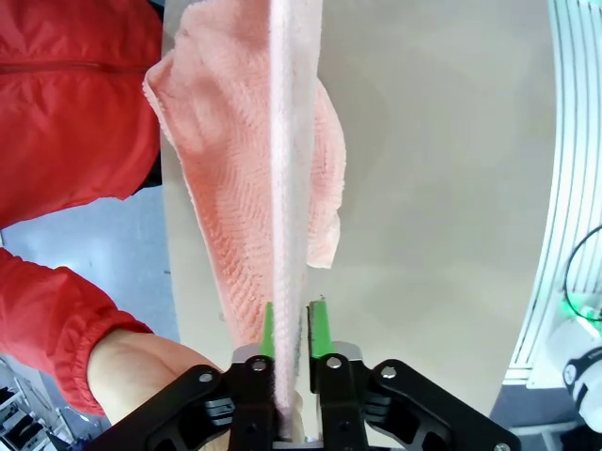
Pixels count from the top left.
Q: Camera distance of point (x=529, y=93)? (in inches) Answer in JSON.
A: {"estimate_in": 14.3}
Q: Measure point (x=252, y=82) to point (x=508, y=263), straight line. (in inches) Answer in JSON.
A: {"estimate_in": 16.5}
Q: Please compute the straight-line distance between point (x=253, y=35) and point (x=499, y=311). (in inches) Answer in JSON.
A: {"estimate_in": 20.0}
